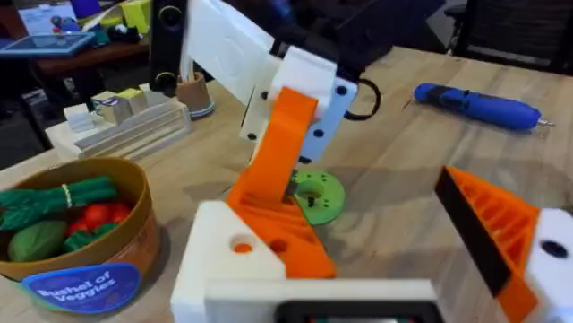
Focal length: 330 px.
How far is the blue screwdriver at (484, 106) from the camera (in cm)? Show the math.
Real size ≈ 4.4 cm
Edges: (481, 120), (487, 95)
Size in the image = √((487 - 481)² + (120 - 95)²) = 26 px
Depth = focal length · real size / size in the image = 330 · 4.4 / 26 = 55.8 cm
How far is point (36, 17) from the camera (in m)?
1.446
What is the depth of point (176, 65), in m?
0.303
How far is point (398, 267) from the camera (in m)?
0.341
